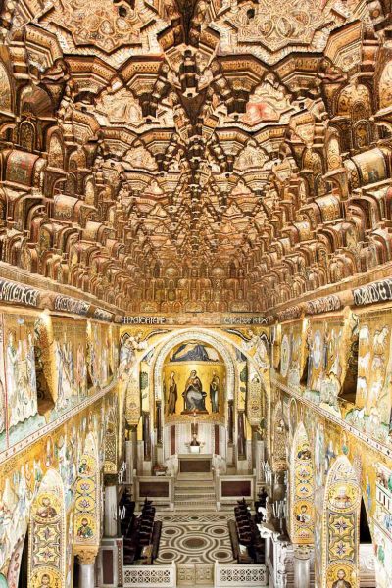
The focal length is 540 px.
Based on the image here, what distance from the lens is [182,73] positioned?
18.6ft

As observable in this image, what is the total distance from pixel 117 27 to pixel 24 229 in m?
2.97

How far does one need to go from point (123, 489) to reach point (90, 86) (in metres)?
19.9

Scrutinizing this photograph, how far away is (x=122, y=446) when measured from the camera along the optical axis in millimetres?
21656

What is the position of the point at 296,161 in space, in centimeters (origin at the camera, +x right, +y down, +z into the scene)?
(150, -199, 802)

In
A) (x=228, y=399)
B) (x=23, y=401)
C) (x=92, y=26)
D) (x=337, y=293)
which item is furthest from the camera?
(x=228, y=399)

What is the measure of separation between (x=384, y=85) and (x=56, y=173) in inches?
164

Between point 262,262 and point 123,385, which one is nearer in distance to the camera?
point 262,262

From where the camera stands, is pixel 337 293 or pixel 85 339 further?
pixel 85 339

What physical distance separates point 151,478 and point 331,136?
67.4 feet

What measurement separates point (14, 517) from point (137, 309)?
48.0 ft

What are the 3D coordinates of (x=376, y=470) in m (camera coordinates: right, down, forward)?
(2.67, 2.61, 7.91)

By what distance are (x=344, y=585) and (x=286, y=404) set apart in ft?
22.4

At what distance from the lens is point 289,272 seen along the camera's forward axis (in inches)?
536

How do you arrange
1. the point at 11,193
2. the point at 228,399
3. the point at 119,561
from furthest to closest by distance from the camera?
1. the point at 228,399
2. the point at 119,561
3. the point at 11,193

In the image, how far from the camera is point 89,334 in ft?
46.9

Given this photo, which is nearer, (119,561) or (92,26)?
(92,26)

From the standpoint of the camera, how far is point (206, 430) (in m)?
27.9

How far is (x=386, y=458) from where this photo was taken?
7.41 meters

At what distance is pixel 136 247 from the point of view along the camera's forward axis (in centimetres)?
1459

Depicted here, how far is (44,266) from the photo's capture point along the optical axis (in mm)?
8758

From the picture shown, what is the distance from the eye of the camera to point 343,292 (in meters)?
9.77

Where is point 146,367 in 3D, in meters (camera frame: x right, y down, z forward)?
(-2.25, 3.36, 24.41)
